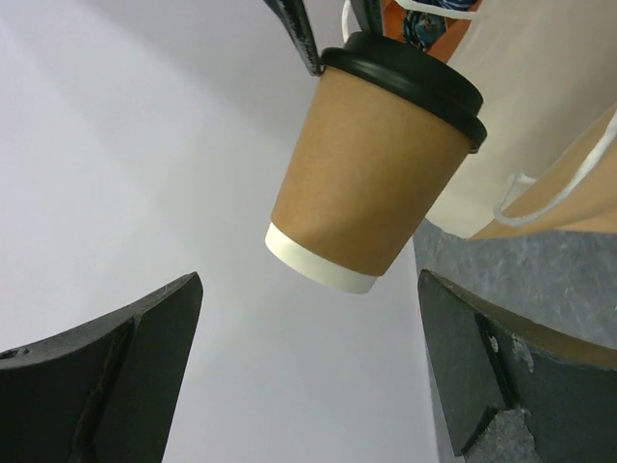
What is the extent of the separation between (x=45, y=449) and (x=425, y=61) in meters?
0.16

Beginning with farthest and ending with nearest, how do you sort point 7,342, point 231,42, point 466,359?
point 231,42 → point 7,342 → point 466,359

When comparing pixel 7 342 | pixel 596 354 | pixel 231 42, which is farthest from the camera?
pixel 231 42

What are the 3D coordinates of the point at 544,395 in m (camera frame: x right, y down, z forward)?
(0.043, 0.030, 0.068)

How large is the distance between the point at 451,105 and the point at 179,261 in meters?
0.60

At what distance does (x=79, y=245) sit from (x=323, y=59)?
600 millimetres

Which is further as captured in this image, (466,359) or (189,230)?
(189,230)

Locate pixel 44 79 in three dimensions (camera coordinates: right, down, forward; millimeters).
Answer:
(-442, -253, 634)

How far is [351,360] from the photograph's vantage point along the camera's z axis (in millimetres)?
736

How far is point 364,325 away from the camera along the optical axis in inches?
29.69

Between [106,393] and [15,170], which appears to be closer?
[106,393]

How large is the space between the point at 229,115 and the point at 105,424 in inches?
27.93

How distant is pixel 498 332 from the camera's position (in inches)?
3.44

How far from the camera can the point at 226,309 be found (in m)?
0.68

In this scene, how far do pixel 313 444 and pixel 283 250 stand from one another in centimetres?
63.4

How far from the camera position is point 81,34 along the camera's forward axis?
66.5cm

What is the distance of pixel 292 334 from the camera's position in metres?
0.71

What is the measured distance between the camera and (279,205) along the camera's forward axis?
188 mm

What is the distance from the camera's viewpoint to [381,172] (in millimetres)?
158

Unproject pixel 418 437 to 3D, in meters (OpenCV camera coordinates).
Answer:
(0.222, 0.414, 0.754)

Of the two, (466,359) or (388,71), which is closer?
(466,359)

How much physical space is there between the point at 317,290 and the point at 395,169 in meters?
0.59

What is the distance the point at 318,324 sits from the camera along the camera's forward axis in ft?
2.38
